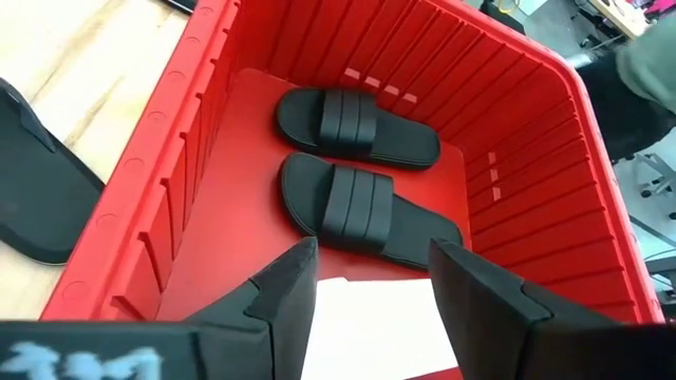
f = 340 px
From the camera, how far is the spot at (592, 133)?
As far as I can tell, the spot at (592, 133) is 39.3 cm from the camera.

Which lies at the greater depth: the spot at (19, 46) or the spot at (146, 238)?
As for the spot at (19, 46) and the spot at (146, 238), the farther away is the spot at (19, 46).

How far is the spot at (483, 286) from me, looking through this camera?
From the lens, the spot at (483, 286) is about 7.2 cm away.

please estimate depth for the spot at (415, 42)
In camera coordinates, the spot at (415, 42) has a depth of 43.2 cm.

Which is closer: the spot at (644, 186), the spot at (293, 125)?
Out of the spot at (644, 186) and the spot at (293, 125), closest to the camera is the spot at (293, 125).

